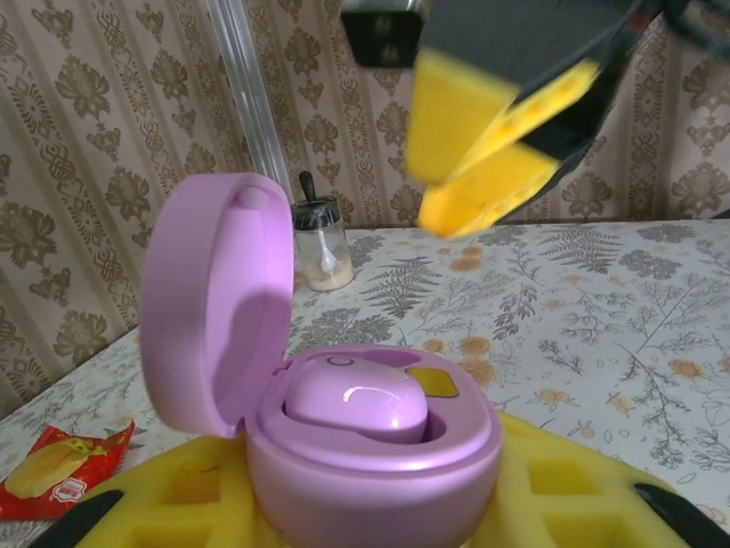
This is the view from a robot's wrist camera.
the point at (126, 400) depth estimate (cm): 44.3
the point at (102, 304) vs the purple charging case at (371, 457) nearer: purple charging case at (371, 457)
the point at (252, 293) / the purple charging case at (371, 457) distance (cm): 5.1
